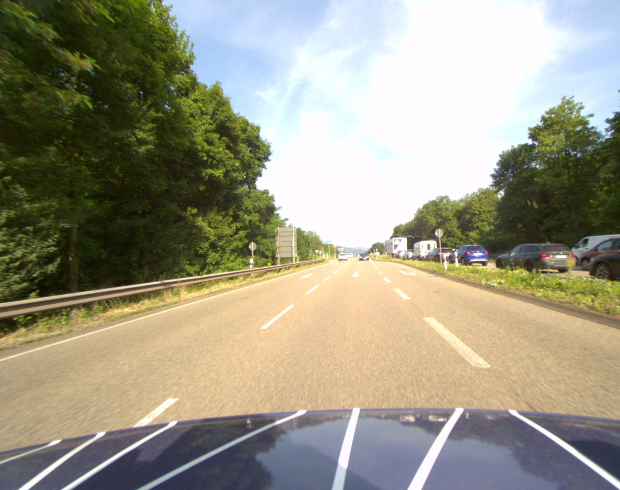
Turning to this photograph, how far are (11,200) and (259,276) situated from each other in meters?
14.5

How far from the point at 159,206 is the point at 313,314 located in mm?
11439

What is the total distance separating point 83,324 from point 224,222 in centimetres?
1334

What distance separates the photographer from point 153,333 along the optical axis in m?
7.45

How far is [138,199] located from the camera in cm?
1723

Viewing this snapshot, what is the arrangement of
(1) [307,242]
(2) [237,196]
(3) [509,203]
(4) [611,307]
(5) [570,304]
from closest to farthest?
(4) [611,307]
(5) [570,304]
(2) [237,196]
(3) [509,203]
(1) [307,242]

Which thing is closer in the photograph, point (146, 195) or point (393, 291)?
point (393, 291)

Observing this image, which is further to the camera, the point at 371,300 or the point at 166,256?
the point at 166,256

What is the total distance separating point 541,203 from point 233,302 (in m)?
37.3

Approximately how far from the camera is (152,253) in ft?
53.5

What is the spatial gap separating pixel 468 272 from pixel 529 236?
31.3 metres

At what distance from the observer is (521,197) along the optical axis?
108ft

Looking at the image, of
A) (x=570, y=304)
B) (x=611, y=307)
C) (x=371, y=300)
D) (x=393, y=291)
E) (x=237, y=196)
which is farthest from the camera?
(x=237, y=196)

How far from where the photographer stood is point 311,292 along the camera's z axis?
44.2 feet

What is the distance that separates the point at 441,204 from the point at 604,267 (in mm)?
70468

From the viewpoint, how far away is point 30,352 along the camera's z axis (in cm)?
651

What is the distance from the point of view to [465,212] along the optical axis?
6477 centimetres

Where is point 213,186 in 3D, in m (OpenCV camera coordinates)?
(-5.63, -3.54, 19.91)

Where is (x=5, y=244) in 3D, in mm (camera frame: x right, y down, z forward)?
(-7166, 31, 8598)

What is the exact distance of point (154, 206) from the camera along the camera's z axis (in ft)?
54.1

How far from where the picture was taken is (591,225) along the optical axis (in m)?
27.0

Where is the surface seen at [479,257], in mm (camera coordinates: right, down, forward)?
(12019, 858, 19848)

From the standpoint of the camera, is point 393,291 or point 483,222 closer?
point 393,291
